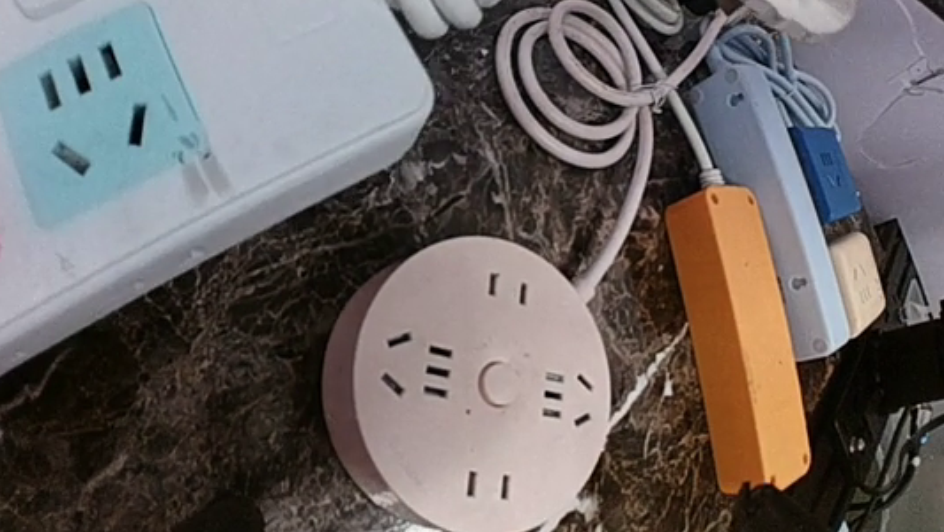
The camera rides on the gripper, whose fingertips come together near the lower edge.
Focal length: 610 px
Query: In 3D, how far are the fingertips from the socket @ (466, 378)? Answer in a sentence.
Result: The socket @ (466, 378) is 3.6 in away.
Query: In 3D, how far are the fingertips from the white power strip @ (176, 59)? Answer in a sentence.
Result: The white power strip @ (176, 59) is 3.9 in away.
